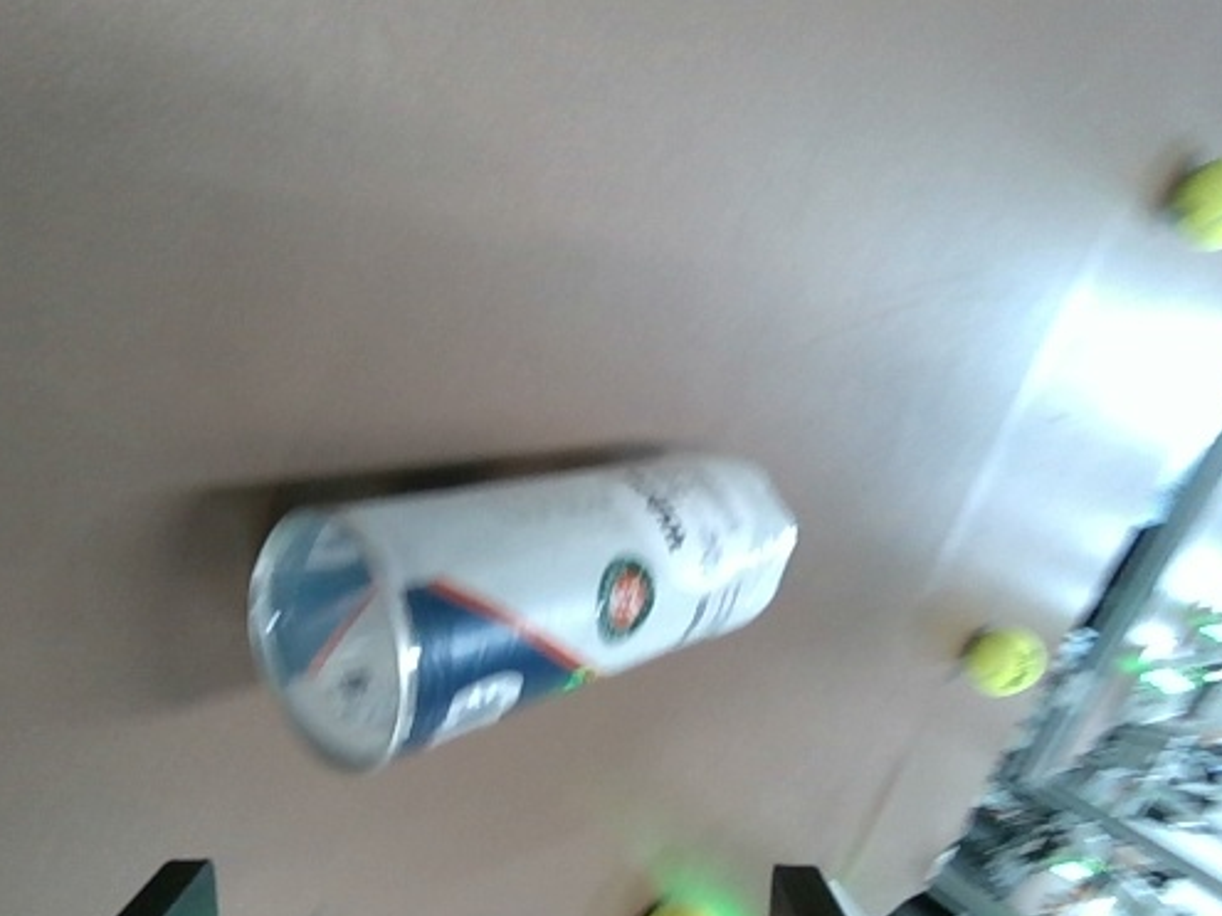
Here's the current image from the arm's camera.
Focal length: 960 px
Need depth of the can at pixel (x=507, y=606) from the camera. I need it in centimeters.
The can at pixel (x=507, y=606) sits about 28 centimeters away.
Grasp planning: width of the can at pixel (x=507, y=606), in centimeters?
Best guess: 7 centimeters.
